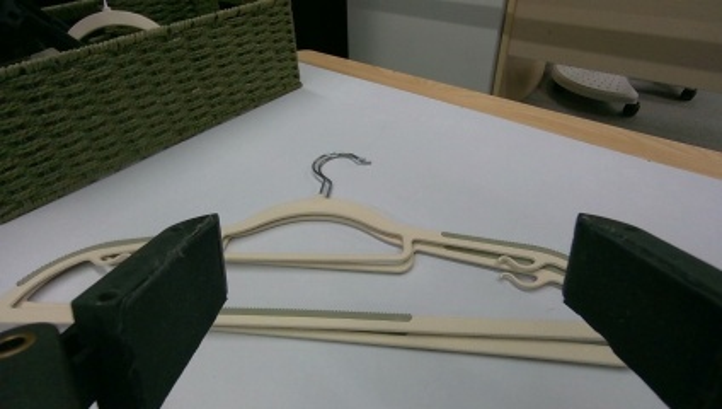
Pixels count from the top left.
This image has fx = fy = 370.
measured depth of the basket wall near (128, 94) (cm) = 37
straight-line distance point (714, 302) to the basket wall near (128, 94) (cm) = 44
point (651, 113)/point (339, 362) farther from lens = point (651, 113)
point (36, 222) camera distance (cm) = 33
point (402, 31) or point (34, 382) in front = point (34, 382)
